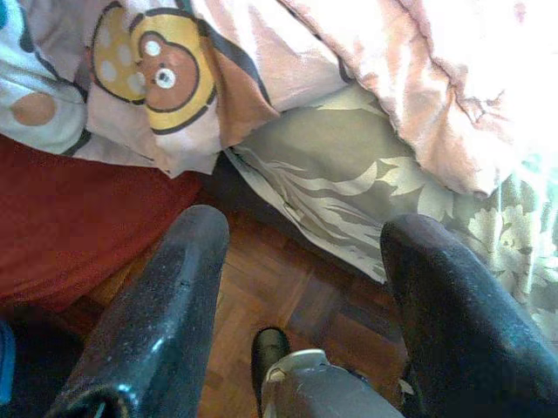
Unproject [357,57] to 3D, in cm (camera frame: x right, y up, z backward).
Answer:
(5.6, 10.9, -25.0)

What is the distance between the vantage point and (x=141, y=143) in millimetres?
290

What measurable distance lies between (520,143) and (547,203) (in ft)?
0.21

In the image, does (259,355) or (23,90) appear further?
(259,355)

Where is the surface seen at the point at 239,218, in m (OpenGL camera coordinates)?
(-0.079, -0.018, -0.701)

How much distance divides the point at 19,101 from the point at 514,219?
40.5 cm

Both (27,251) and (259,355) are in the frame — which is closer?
(27,251)

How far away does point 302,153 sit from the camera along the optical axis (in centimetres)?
31.3

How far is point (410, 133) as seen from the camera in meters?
0.27

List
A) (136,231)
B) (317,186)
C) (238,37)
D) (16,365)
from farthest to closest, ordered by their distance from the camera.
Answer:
(136,231)
(16,365)
(317,186)
(238,37)

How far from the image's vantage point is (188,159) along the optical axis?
0.941ft

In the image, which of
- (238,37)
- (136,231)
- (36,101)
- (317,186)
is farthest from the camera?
(136,231)

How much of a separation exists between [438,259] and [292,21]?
22.2 centimetres

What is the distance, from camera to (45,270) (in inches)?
18.41

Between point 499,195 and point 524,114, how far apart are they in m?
0.06

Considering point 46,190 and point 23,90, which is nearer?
point 23,90

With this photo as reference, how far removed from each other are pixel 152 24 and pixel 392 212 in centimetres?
24.4

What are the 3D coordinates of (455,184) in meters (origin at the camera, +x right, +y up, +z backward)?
(0.133, 0.019, -0.262)

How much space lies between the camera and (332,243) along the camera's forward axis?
1.525 ft

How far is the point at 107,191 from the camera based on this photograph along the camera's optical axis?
0.46m

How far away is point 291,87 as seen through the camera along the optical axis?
258 millimetres

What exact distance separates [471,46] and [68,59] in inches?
12.11

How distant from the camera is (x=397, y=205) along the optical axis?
310 mm
